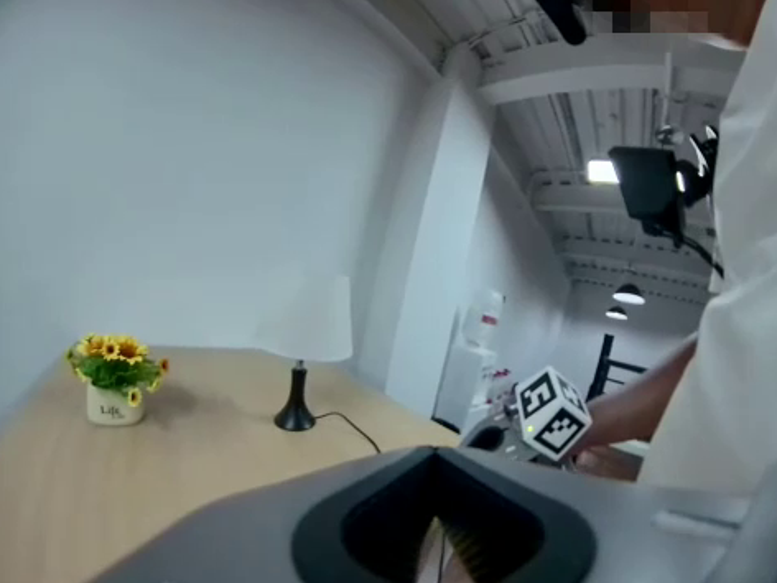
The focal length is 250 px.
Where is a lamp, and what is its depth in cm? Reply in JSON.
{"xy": [305, 325], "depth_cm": 44.0}
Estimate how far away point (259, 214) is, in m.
0.835
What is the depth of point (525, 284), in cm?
302.0
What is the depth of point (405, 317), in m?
1.265
